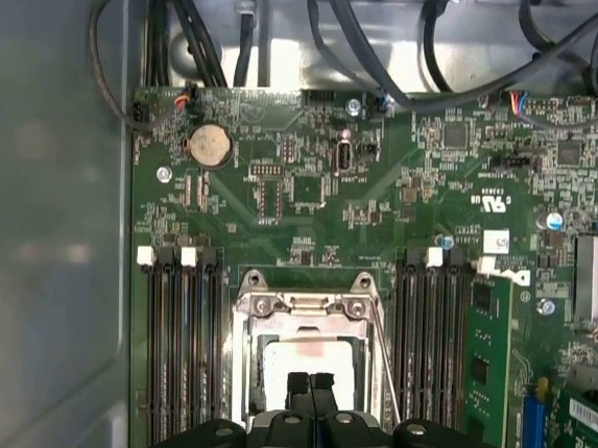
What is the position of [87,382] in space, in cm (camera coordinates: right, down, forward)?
(-8.8, 6.6, 16.8)

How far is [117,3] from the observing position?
7.46 inches

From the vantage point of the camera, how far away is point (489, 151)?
0.692 ft

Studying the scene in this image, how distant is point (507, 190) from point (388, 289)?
78mm

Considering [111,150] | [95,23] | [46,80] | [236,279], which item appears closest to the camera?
[46,80]

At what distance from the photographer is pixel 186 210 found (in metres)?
0.207

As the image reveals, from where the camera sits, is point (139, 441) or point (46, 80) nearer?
point (46, 80)

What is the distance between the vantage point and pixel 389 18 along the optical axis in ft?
0.731

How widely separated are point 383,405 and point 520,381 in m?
0.071

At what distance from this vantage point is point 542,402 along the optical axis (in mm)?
201

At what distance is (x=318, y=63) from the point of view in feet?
0.728

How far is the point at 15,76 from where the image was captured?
120 mm

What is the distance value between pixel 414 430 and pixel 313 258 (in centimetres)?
11.1

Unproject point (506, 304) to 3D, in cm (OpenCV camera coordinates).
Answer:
(8.9, 3.5, 17.8)

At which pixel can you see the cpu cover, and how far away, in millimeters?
(307, 326), 201 millimeters

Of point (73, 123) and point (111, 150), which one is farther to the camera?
point (111, 150)

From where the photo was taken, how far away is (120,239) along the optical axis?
200 mm

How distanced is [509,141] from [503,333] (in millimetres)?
97
